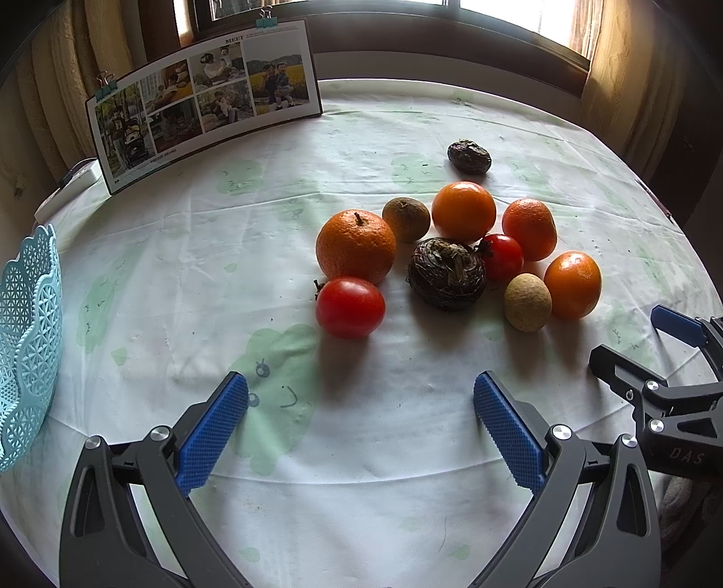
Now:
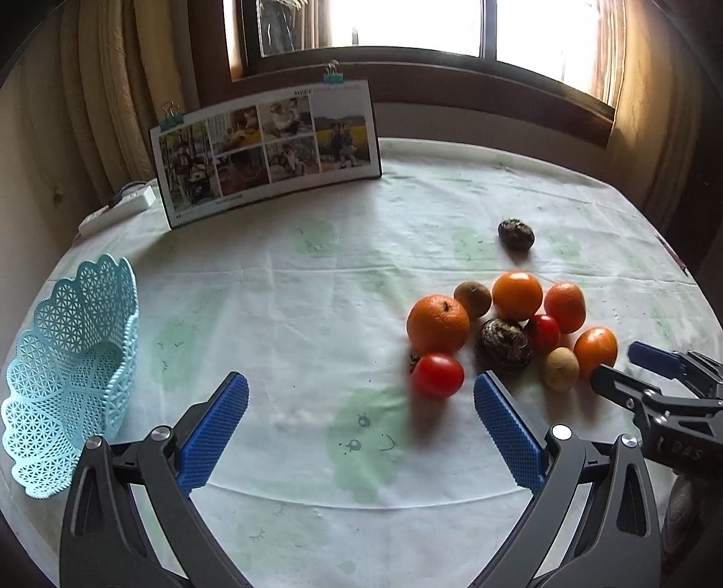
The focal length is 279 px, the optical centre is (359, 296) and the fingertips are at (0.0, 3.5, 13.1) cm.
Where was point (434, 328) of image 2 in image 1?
[343, 246]
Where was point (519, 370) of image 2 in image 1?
[467, 302]
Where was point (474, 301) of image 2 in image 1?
[406, 219]
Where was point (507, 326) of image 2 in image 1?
[446, 243]
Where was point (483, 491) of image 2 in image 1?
[422, 466]
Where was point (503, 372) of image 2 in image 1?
[445, 303]
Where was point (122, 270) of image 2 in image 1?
[51, 238]
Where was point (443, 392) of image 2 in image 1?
[356, 328]
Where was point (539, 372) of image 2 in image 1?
[498, 306]
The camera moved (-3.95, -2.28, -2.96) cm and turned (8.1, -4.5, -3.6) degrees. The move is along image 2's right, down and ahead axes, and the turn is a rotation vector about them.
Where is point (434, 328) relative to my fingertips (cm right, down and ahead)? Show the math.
In image 1: (343, 246)
Lens distortion: small
Corrected for the turn = (343, 246) rotated by (-8.1, 4.5, 3.6) degrees = (367, 286)
Parallax in x = 367 − 434 = -67 px
Pixels from centre = 367 − 359 = 8 px
Depth = (focal length × move right − pixels from centre × move ahead) / parallax = (279 × (-3.95) − 8 × (-2.96)) / (-67) = (-1102.05 − (-23.68)) / (-67) = -1078.37 / (-67) = 16.1 cm
Right of the camera ≈ 4.5 cm
Down from the camera ≈ 1.9 cm
From the fingertips = (right, down, depth) − fingertips = (4.5, 1.9, 16.1) − (0.0, 3.5, 13.1) = (4.5, -1.6, 3.0) cm
Would closing now pinch that exact spot? no
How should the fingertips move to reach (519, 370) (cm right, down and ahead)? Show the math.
In image 1: (467, 302)
Lens distortion: too large to triangulate
Depth by eye ≈ 14.6 cm
Right of the camera ≈ 9.8 cm
Down from the camera ≈ 4.5 cm
From the fingertips = (right, down, depth) − fingertips = (9.8, 4.5, 14.6) − (0.0, 3.5, 13.1) = (9.8, 1.0, 1.5) cm
Would closing now pinch that exact spot? no
